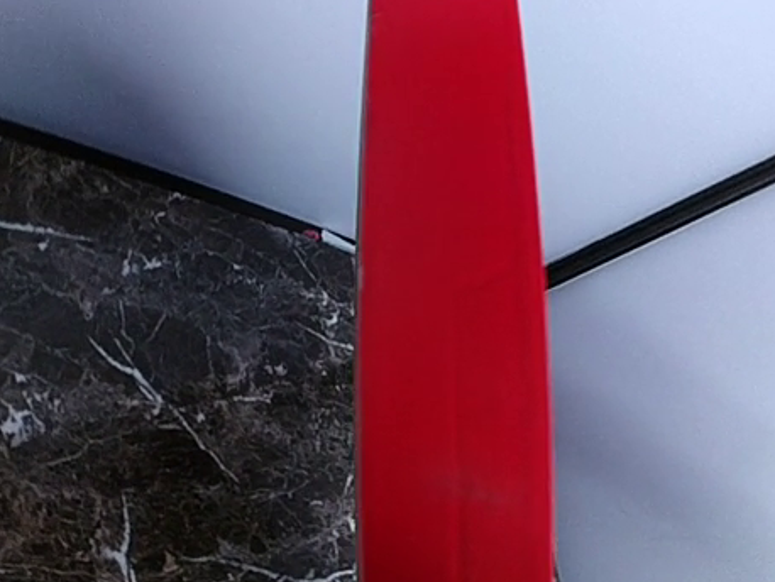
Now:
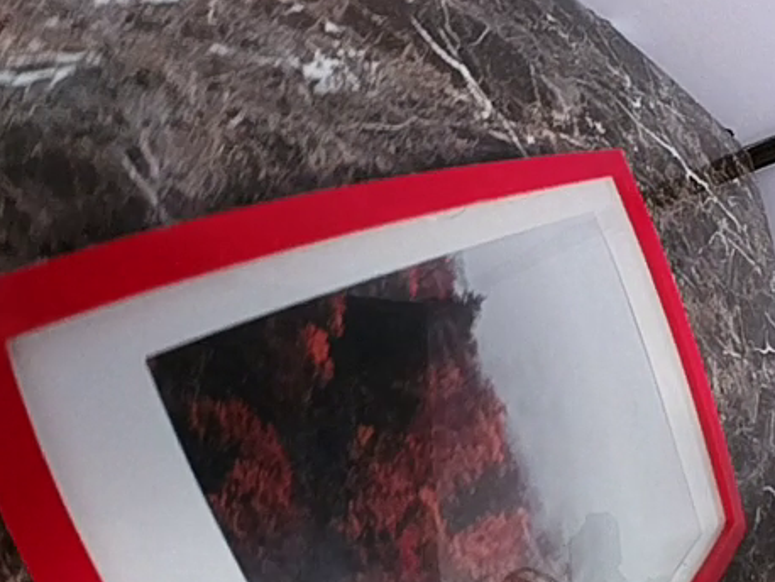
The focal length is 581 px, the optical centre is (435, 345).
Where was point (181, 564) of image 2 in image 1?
out of view
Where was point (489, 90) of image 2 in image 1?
[161, 384]
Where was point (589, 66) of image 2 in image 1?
[277, 305]
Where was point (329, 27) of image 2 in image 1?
[18, 379]
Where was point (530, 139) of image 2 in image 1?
[200, 417]
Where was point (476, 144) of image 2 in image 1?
[146, 444]
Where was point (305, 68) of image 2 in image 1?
[3, 426]
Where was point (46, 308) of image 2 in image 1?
out of view
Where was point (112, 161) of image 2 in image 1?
out of view
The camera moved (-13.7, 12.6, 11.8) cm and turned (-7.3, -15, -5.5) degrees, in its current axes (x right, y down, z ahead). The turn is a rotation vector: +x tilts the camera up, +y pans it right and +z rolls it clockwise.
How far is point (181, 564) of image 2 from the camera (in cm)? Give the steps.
Same point in image 1: out of view, so can't triangulate
Depth by eye ≈ 17.4 cm
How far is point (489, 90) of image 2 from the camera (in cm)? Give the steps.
Same point in image 1: (161, 384)
Lens distortion: too large to triangulate
Depth by eye ≈ 35.8 cm
